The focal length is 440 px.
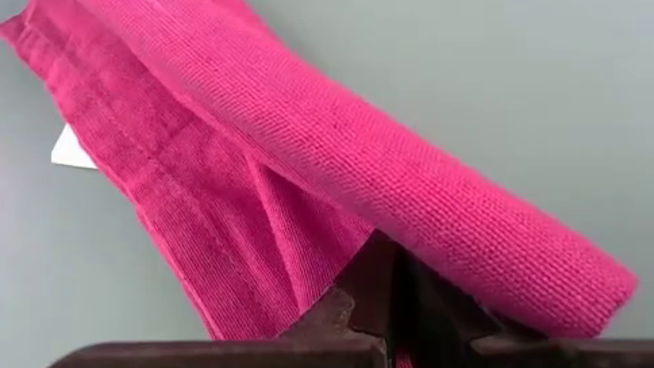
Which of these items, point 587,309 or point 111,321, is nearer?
point 587,309

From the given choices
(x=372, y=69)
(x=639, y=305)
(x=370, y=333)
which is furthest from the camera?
(x=372, y=69)

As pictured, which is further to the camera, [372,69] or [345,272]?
[372,69]

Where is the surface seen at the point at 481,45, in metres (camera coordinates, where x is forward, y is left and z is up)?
(0.129, -0.047, 0.042)

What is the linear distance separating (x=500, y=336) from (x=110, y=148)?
140 mm

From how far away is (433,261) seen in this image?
7.6cm

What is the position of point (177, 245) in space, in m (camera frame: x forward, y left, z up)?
(0.137, 0.045, -0.019)

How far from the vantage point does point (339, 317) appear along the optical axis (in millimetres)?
65

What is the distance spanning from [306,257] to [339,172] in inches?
1.68

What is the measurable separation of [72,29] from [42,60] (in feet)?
0.055

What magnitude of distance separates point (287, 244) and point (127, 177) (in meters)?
0.063

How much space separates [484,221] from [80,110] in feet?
0.484

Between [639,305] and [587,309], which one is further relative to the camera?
[639,305]

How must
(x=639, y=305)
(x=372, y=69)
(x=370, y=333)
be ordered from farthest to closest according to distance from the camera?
(x=372, y=69) → (x=639, y=305) → (x=370, y=333)

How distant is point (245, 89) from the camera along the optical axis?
0.315ft

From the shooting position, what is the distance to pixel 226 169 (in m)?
0.140

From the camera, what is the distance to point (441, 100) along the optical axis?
0.419 feet

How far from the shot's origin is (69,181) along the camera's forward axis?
0.533 feet

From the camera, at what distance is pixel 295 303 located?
122 mm

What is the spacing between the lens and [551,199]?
11.2 centimetres

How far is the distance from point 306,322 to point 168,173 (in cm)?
9.8

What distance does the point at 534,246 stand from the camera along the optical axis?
0.068 meters

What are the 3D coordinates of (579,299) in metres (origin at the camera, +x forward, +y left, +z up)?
(0.064, -0.038, -0.018)
